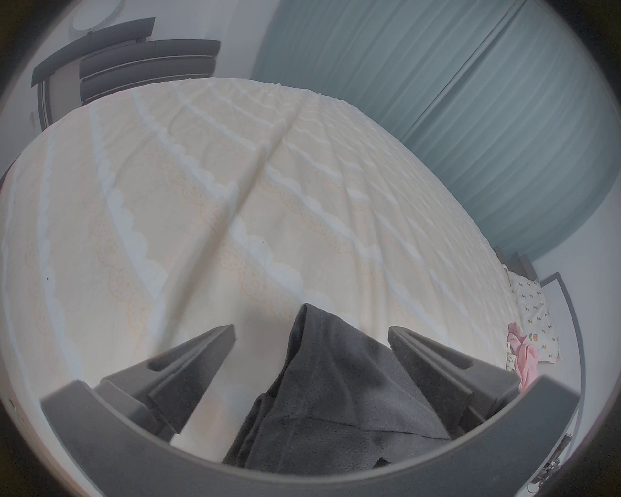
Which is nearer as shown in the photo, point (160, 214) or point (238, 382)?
point (238, 382)

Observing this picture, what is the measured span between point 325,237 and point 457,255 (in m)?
0.358

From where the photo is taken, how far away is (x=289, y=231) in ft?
0.448

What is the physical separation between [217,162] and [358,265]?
171 millimetres

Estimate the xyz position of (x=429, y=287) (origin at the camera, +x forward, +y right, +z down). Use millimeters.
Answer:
(187, 156, 50)

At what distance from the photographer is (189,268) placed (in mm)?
88

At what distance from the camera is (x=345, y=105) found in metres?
0.711

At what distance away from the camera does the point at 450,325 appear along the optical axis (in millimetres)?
173

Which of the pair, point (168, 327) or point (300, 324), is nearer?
point (168, 327)

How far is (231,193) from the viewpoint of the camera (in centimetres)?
12.6

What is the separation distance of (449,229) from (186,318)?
527 millimetres

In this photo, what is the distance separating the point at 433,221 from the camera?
321 mm

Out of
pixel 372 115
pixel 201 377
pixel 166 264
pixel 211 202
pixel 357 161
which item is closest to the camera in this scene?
pixel 201 377

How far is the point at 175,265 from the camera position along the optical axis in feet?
0.279

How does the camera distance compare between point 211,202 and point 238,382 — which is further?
point 211,202

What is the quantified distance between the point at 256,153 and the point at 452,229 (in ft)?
1.670

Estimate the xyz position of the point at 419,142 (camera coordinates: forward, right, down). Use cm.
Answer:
(98.0, 81.5, -79.0)

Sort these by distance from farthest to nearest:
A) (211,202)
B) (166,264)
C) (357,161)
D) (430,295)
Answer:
(357,161)
(430,295)
(211,202)
(166,264)

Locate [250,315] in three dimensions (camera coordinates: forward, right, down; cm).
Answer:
(9.3, -3.5, 4.0)

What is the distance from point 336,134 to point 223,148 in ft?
0.880

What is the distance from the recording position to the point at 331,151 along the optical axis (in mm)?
254

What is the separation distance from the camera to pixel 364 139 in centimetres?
41.6

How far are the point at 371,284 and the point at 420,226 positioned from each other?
0.671 feet
